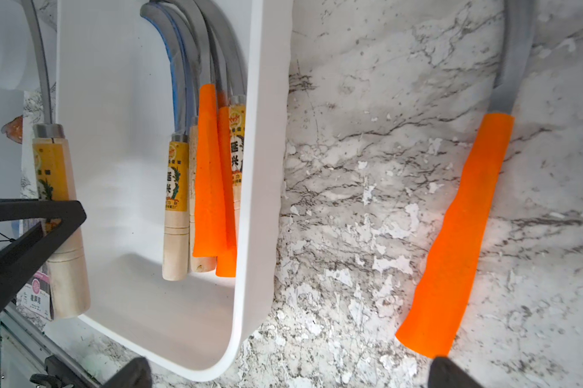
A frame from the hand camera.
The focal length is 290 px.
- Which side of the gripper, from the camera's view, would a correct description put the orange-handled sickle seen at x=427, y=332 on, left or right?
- Right.
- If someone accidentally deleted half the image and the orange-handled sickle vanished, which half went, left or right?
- Right.
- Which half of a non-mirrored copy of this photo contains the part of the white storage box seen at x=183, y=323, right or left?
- Left.
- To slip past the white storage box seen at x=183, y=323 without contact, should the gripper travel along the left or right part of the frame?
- Right.
